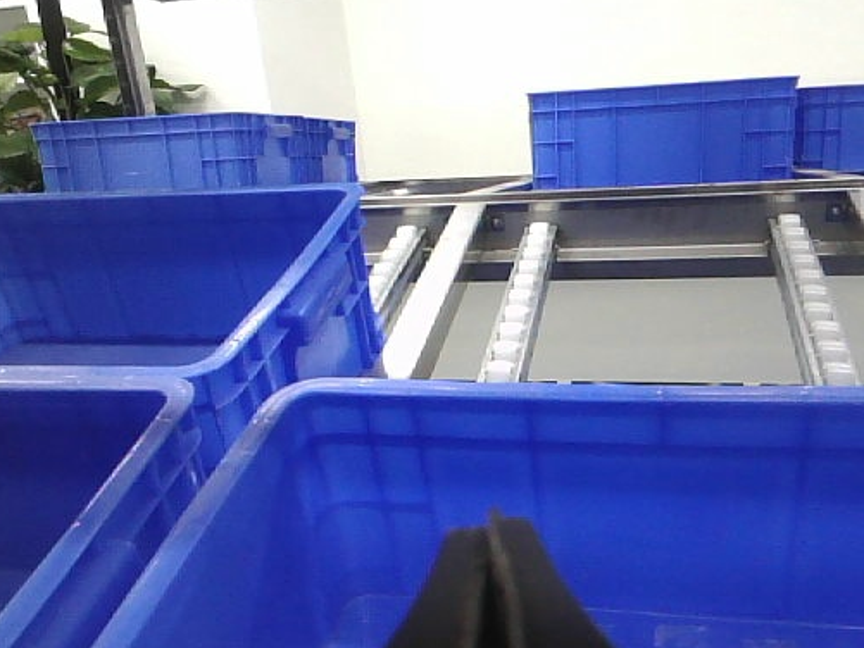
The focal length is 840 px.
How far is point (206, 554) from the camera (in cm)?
37.9
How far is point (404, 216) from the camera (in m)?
1.08
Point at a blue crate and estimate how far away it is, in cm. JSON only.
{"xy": [694, 133], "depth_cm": 130.0}
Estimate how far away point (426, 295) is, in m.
0.86
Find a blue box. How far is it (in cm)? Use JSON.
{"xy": [61, 479], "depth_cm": 53.8}
